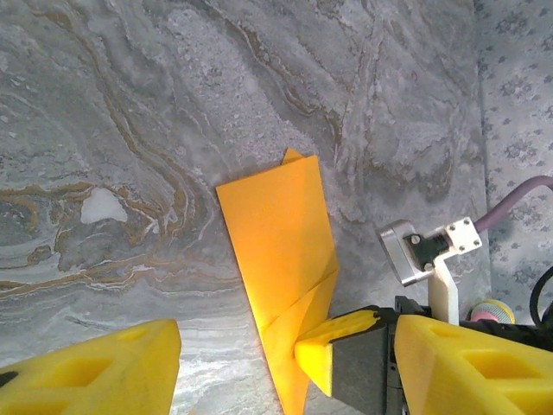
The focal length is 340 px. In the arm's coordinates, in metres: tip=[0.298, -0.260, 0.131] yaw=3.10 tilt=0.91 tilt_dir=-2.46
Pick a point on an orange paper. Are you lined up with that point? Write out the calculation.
Orange paper: pixel (275, 215)
Spot straight below the gripper: (133, 291)
Gap right in the image ~ 0.097 m
Gap up in the image ~ 0.044 m
Image right, in the arm's axes = (cos(yaw), sin(yaw)) = (cos(3.10), sin(3.10)) = (-0.999, 0.042)
Image up, in the arm's axes = (-sin(yaw), cos(yaw)) = (-0.042, -0.999)
Move = gap right * image right + gap up * image up = 0.097 * (-0.999, 0.042) + 0.044 * (-0.042, -0.999) = (-0.099, -0.040) m
Target = tip + move = (0.298, -0.260) + (-0.099, -0.040) = (0.199, -0.300) m
Length of the move = sqrt((-0.099)**2 + (-0.040)**2) = 0.107 m
Lined up (within 0.02 m)? 0.107 >= 0.02, so no
